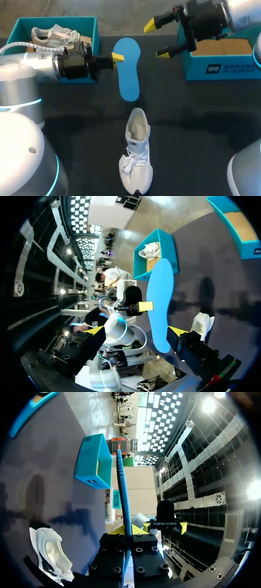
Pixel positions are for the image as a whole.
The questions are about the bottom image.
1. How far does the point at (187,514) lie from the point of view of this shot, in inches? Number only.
210.0
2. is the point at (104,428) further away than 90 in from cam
yep
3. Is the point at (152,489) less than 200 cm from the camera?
nope
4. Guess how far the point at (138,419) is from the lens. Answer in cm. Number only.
517.7
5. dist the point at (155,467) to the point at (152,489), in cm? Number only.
769.5
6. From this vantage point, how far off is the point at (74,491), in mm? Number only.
410
